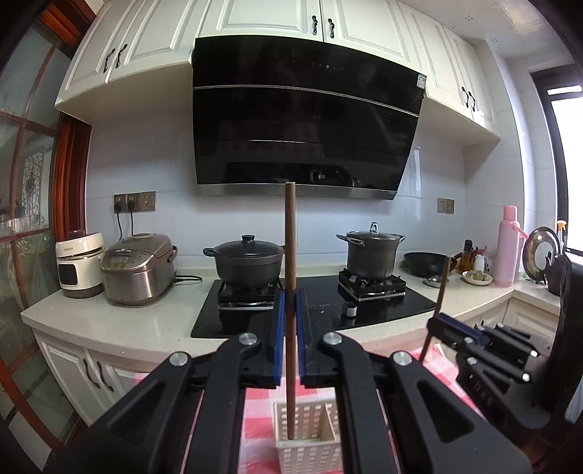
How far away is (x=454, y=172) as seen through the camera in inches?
46.31

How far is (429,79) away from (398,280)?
2.980ft

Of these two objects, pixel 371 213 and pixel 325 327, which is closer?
pixel 325 327

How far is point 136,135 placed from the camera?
842mm

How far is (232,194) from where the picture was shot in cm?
98.0

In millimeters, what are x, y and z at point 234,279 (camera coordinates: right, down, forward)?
(-175, 124, 678)

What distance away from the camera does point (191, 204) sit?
3.127 feet

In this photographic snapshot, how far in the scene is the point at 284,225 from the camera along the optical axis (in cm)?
104.1

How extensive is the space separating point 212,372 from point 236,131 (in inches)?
32.11

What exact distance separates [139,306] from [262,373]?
78.0cm

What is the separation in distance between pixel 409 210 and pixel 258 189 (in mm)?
841

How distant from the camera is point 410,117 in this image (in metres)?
0.75

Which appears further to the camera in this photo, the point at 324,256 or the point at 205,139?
the point at 324,256

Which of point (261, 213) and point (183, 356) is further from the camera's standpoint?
point (261, 213)

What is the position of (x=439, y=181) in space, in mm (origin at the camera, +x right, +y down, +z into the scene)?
(942, -367, 1163)

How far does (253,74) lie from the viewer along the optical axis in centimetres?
60.3

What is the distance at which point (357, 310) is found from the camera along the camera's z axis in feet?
2.20

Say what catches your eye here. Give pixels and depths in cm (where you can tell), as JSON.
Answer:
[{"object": "brown chopstick", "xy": [290, 292], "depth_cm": 12.1}, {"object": "white basket", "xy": [310, 438]}]
